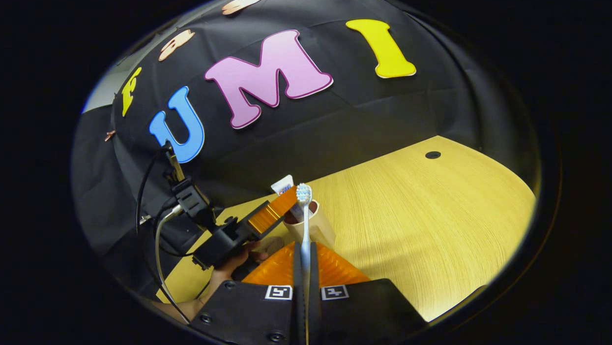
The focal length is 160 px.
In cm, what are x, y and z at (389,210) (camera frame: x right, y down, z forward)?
(17.2, 8.8, 28.7)

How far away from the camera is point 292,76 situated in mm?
385

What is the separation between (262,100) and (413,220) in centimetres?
52.2

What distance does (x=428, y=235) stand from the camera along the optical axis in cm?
17.9

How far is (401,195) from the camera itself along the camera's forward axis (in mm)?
306

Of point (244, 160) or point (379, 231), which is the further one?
point (244, 160)

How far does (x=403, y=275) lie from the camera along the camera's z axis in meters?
0.143

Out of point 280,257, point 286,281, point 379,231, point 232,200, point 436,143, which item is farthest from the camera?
point 232,200

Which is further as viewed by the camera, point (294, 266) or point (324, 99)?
point (324, 99)

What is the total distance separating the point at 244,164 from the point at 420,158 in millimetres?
610

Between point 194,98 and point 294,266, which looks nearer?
point 294,266

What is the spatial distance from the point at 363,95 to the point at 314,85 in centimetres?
15.0

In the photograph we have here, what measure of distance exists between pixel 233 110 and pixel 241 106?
3.3cm

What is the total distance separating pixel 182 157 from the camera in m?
0.534

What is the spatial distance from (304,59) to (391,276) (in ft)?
1.953

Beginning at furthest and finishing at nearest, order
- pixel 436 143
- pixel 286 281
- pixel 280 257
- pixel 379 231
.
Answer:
pixel 436 143
pixel 379 231
pixel 280 257
pixel 286 281

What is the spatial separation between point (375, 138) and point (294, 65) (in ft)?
1.211

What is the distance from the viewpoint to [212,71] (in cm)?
36.3

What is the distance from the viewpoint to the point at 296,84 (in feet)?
1.314

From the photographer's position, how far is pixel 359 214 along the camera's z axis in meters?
0.324

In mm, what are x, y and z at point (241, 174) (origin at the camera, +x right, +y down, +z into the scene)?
(-261, 11, 606)

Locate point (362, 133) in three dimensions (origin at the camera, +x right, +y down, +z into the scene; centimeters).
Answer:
(18.5, -14.4, 48.0)

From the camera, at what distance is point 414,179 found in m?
0.325
